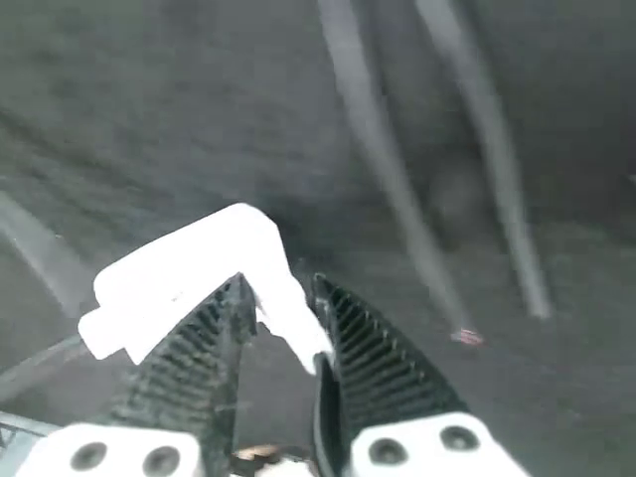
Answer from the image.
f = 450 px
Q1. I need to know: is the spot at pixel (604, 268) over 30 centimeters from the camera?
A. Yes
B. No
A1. B

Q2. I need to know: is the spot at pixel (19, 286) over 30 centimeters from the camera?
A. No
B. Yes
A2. A

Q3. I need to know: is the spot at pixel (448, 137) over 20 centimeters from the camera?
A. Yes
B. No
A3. B

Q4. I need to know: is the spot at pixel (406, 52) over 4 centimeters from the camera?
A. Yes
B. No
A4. A

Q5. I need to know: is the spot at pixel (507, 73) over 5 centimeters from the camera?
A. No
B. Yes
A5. B

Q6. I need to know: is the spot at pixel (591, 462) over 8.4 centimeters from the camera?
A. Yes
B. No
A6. A

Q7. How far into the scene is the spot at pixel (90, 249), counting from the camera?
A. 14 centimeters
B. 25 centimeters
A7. A

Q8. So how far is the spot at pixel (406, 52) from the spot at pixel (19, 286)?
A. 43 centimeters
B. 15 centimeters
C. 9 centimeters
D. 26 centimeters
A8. B

